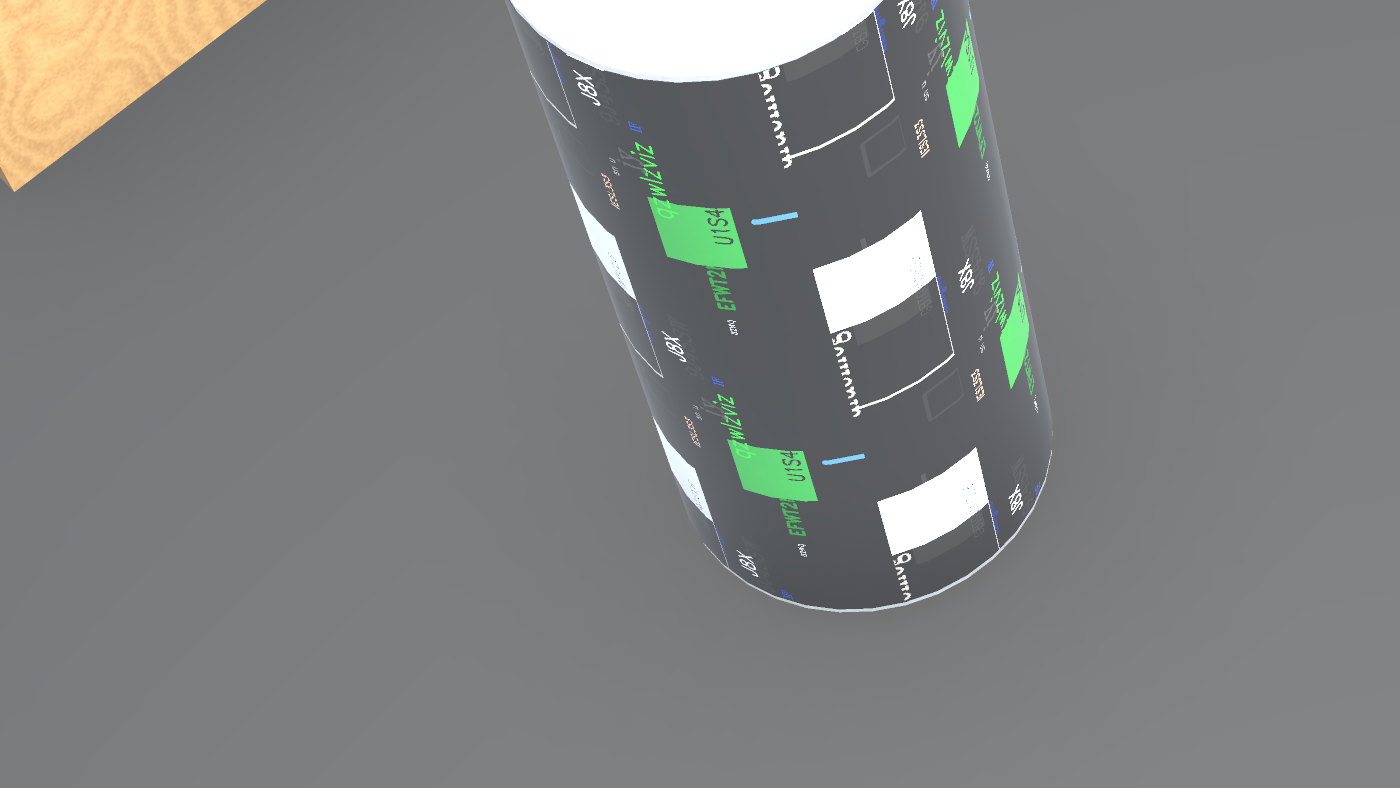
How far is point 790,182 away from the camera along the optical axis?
0.49 metres

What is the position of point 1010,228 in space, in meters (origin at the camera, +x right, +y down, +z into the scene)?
(0.040, -0.021, 0.543)

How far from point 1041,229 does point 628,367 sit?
0.206 feet

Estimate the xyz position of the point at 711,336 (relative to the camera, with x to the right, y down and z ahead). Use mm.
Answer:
(1, -7, 522)

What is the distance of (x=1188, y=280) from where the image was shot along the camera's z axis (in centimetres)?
60.2

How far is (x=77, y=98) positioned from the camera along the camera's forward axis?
643 mm

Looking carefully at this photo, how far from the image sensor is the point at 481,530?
23.64 inches

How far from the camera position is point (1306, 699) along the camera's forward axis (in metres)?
0.56

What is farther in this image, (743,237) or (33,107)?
(33,107)

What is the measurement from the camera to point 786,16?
47.1 centimetres

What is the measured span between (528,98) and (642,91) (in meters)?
0.16

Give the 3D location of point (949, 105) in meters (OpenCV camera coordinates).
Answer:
(0.030, -0.034, 0.502)

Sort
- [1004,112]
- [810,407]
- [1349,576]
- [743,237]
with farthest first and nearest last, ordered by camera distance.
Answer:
1. [1004,112]
2. [1349,576]
3. [810,407]
4. [743,237]

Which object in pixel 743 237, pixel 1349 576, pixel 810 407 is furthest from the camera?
pixel 1349 576

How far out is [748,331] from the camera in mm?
518

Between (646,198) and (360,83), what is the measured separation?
0.514ft

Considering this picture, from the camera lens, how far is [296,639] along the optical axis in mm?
596

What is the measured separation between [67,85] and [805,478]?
15.4 centimetres

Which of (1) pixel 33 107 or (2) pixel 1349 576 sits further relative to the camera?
(1) pixel 33 107

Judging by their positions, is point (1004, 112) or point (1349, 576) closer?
point (1349, 576)

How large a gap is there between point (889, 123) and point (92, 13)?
183 millimetres

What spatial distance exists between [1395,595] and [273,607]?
0.16 m

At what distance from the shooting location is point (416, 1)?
0.65m
